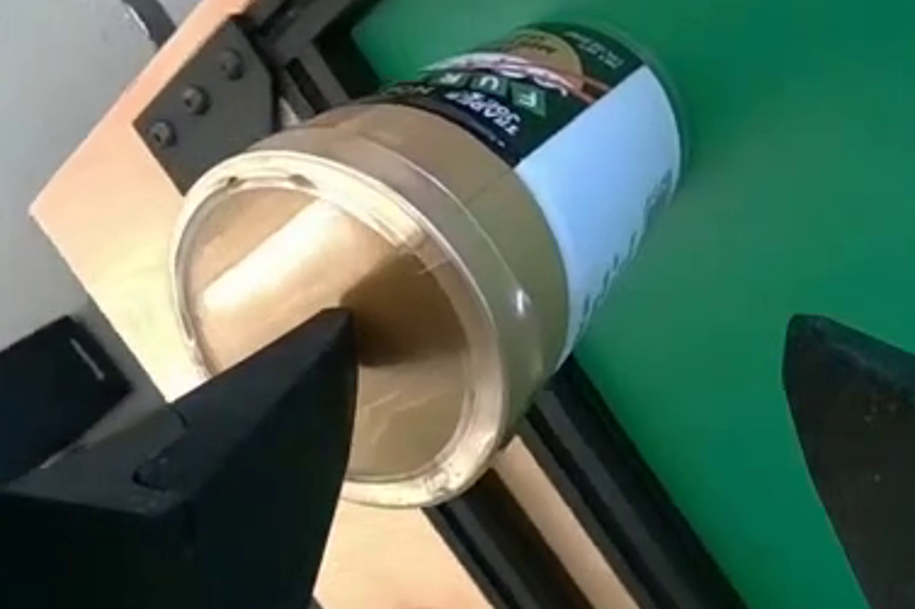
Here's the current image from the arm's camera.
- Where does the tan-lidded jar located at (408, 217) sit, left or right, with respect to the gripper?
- Left
